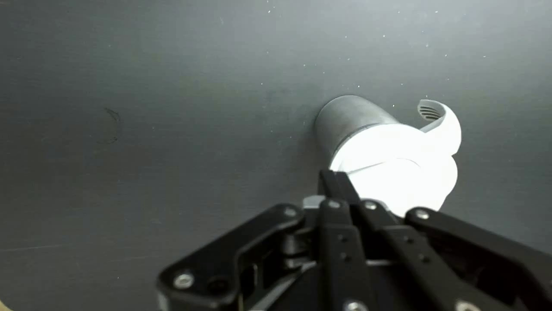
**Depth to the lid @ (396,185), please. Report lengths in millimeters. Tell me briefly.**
The lid @ (396,185) is at a depth of 225mm.

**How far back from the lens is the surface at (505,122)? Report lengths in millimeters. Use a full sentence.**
Seen from the camera, the surface at (505,122) lies at a depth of 446mm.

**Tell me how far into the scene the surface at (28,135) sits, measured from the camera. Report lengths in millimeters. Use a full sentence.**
The estimated depth of the surface at (28,135) from the camera is 511mm.

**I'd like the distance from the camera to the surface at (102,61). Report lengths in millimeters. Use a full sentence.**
The image puts the surface at (102,61) at a depth of 468mm.

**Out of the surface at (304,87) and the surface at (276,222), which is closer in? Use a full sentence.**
Comparing the surface at (304,87) with the surface at (276,222), the nearer to the camera is the surface at (276,222).

